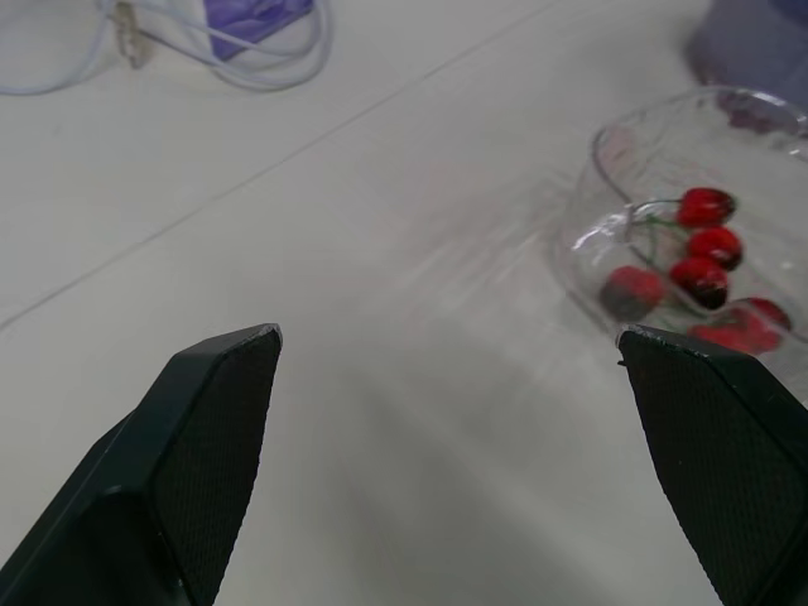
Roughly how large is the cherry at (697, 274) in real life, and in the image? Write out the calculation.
Physical size: about 3.0 cm
Endpoints: (681, 261), (726, 298)
Size in pixels = sqrt((726 - 681)^2 + (298 - 261)^2) = 58 px
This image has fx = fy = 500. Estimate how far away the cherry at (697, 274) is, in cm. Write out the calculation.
Depth = focal length * physical size / size in pixels = 500 * 3.0 / 58 = 25.9 cm
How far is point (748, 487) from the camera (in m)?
0.065
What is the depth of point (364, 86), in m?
0.361
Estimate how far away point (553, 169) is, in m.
0.321
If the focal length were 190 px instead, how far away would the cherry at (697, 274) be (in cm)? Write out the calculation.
Depth = focal length * physical size / size in pixels = 190 * 3.0 / 58 = 9.8 cm
